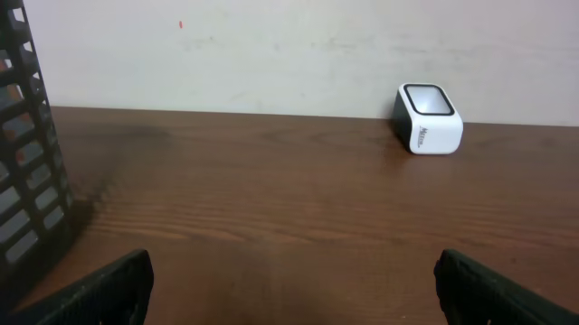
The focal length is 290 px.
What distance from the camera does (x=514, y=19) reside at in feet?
1.715

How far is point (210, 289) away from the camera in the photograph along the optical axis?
0.273m

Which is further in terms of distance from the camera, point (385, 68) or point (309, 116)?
point (309, 116)

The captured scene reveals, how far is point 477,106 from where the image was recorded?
0.609 meters

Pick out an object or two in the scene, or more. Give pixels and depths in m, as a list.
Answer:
- scanner (428, 117): 0.475 m

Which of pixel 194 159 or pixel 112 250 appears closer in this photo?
pixel 112 250

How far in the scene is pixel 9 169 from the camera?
0.728 feet

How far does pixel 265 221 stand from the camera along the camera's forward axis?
0.352m

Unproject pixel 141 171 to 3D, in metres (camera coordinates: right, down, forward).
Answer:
(-0.222, 0.012, 0.432)

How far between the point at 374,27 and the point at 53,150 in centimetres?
51.2

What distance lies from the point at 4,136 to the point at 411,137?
0.490 metres

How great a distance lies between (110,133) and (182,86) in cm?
16.3

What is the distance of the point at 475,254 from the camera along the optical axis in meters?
0.319

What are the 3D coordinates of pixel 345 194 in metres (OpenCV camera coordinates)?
(0.073, 0.043, 0.402)

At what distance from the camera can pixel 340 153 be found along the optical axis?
494mm

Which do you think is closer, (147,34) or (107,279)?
(107,279)

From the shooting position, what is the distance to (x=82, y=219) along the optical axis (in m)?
0.343

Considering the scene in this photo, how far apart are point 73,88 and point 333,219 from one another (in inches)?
23.83
